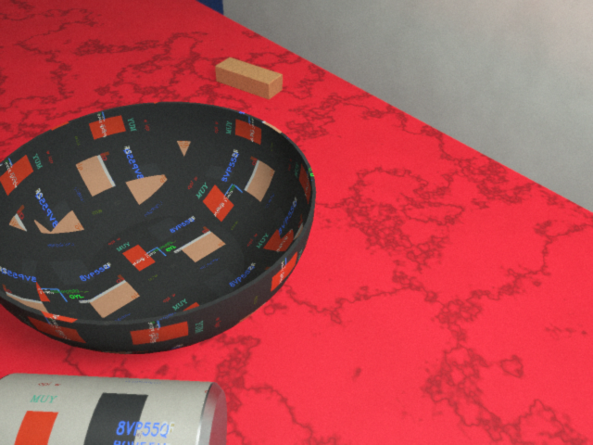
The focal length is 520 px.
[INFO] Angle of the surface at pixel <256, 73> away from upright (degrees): 89°
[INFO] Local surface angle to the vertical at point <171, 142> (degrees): 24°
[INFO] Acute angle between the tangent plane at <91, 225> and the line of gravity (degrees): 53°
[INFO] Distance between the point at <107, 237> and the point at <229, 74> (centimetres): 26.4 centimetres
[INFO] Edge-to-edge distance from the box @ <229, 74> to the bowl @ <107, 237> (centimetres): 16.0 centimetres
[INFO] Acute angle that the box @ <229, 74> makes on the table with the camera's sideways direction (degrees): 32°
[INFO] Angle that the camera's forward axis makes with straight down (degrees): 47°
